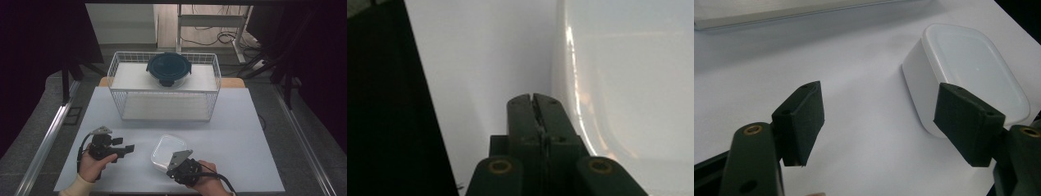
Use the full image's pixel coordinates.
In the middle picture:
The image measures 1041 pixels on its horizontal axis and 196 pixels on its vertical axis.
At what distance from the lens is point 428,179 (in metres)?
0.235

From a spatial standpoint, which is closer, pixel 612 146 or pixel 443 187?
pixel 612 146

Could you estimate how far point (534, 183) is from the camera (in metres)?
0.080

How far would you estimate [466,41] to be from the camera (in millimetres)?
192

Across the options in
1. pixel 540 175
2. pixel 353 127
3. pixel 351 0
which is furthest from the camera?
pixel 351 0

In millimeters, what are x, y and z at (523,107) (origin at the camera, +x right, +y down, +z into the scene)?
(1, 4, 113)

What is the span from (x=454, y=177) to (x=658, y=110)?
13.1 cm

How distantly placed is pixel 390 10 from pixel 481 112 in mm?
197

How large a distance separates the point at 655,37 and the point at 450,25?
13.8 centimetres

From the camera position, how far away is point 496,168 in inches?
2.88

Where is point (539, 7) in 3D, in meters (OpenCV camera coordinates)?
(0.013, -0.062, 0.202)

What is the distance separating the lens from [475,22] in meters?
0.197

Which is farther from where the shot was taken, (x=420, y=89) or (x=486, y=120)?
(x=420, y=89)

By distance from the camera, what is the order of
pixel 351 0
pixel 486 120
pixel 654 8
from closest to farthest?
pixel 486 120 → pixel 654 8 → pixel 351 0

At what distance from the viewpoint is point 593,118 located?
7.12 inches

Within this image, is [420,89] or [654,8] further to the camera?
[420,89]

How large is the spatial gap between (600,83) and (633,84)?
22 mm

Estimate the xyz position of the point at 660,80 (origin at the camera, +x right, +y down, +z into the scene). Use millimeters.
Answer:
(90, -11, 193)

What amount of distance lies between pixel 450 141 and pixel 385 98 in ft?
0.403

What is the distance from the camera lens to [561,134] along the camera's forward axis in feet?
0.280

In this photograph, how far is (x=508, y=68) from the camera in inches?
7.34

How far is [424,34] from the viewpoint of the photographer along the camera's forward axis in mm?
193

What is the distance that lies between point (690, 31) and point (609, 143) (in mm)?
98
